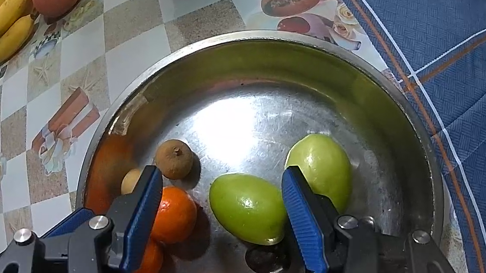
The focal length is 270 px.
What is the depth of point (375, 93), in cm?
14.0
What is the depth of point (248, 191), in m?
0.133
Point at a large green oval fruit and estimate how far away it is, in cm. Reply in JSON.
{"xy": [246, 203], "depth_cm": 12.9}
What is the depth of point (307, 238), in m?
0.074
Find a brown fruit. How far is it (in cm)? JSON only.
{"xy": [173, 158], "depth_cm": 16.6}
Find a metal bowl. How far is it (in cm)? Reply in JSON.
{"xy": [241, 96], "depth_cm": 18.9}
